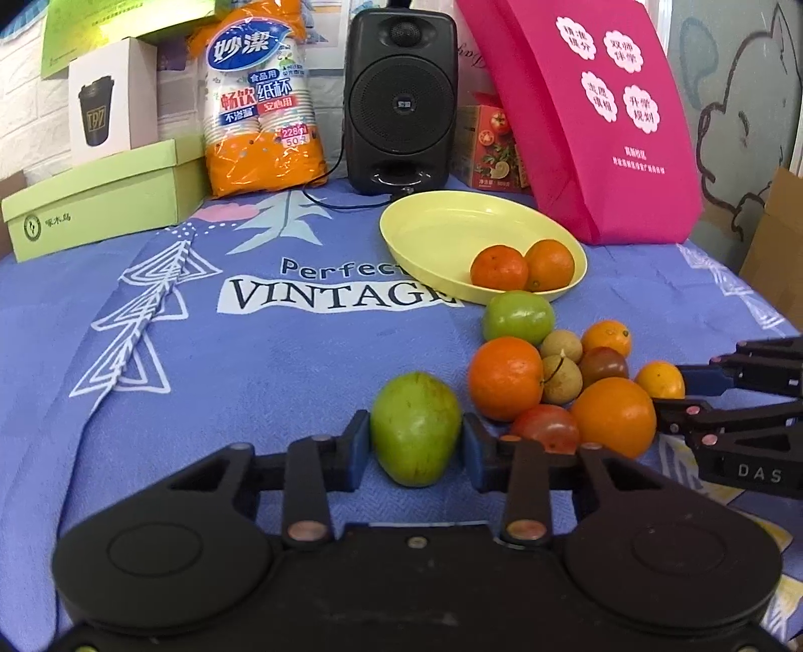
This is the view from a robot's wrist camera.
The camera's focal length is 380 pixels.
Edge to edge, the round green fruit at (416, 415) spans 34 mm.
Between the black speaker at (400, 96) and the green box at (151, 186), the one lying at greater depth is the black speaker.
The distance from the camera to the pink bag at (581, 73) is 343 mm.
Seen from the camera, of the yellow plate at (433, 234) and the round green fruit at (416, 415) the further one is the yellow plate.
